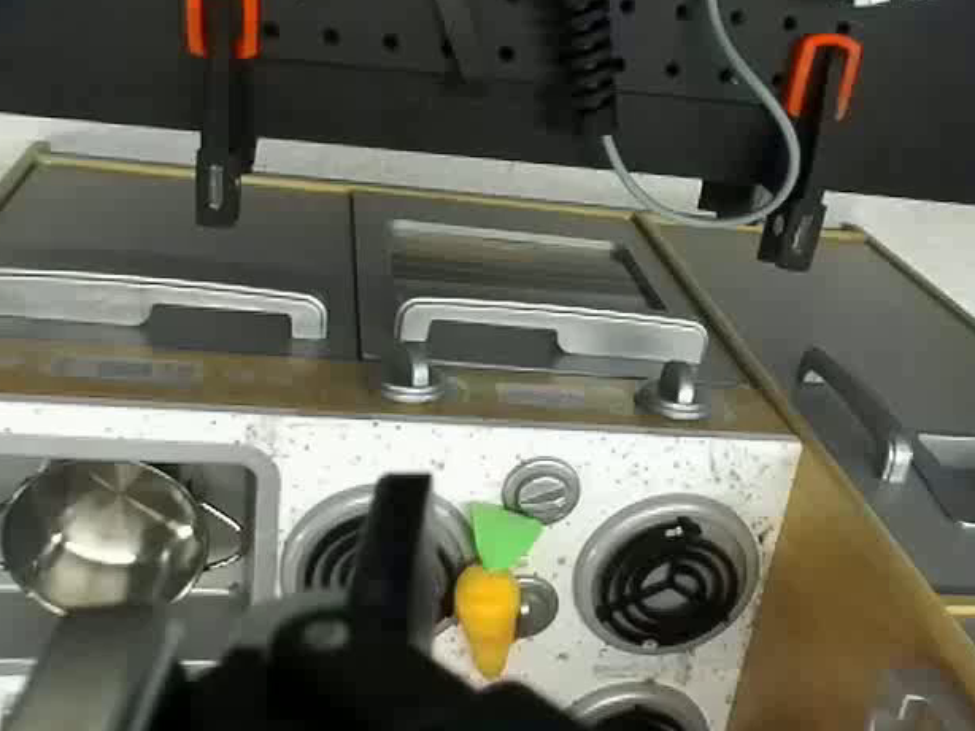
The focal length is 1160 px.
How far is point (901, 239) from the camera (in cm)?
136.2
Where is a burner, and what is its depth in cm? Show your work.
Location: (667, 580)
Edges: (608, 632), (721, 547)
Size in the image = √((721 - 608)² + (632 - 547)²) = 141 px
Physical size ≈ 9.8 cm
Depth = focal length × physical size / size in the image = 1160 × 9.8 / 141 = 80.6 cm
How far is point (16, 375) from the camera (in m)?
0.735
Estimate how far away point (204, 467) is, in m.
0.775
